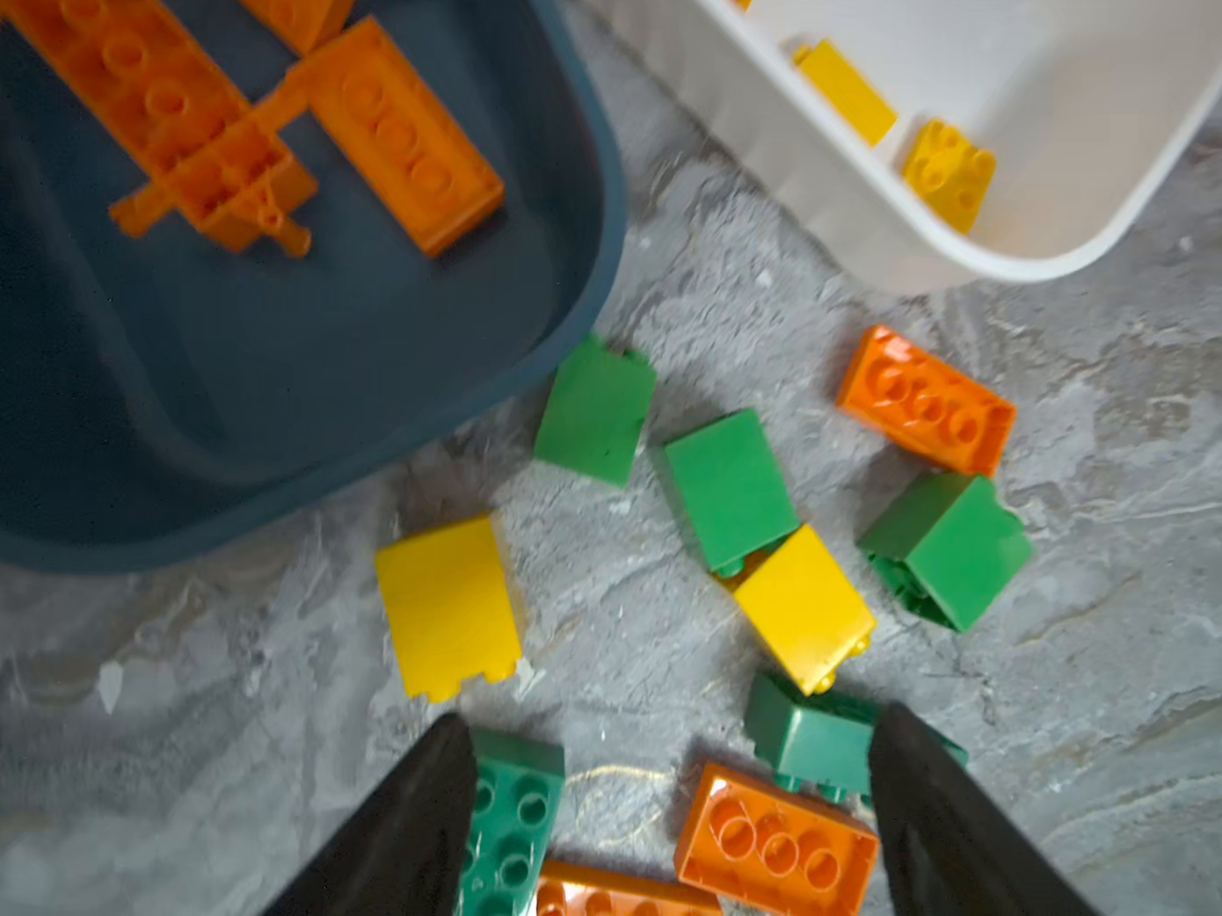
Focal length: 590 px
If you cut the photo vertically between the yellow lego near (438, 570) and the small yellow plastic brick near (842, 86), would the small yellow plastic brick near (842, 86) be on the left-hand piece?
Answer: no
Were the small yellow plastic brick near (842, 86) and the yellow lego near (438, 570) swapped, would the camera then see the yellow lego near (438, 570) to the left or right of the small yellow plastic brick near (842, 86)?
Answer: right
